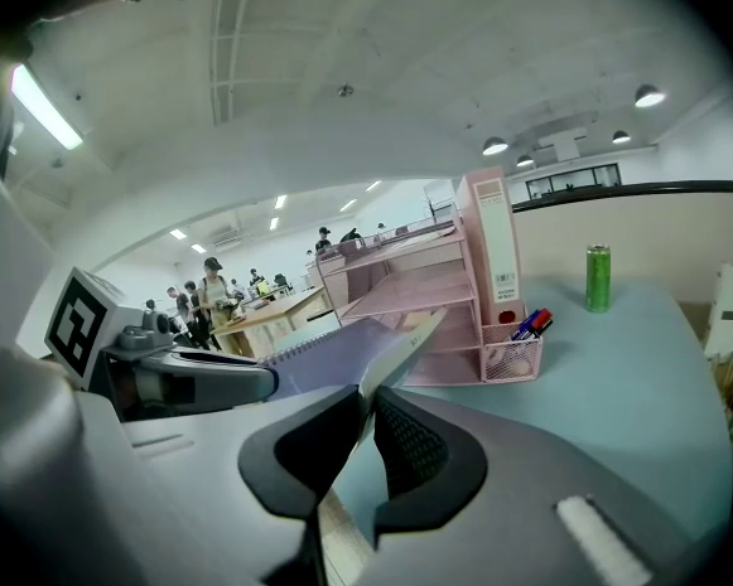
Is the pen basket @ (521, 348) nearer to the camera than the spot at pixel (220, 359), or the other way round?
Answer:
The spot at pixel (220, 359).
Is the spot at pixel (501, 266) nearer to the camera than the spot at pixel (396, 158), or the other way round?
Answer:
The spot at pixel (501, 266).
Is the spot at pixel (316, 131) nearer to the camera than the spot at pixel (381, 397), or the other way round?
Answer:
The spot at pixel (381, 397).
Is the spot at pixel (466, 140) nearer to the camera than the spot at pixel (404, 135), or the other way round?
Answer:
The spot at pixel (404, 135).
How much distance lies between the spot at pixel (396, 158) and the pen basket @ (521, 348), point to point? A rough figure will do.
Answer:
Around 4.0 m.
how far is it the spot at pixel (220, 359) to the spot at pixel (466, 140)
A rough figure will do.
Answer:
Around 5.9 m.
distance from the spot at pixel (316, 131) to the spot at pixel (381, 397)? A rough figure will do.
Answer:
Around 3.5 m.
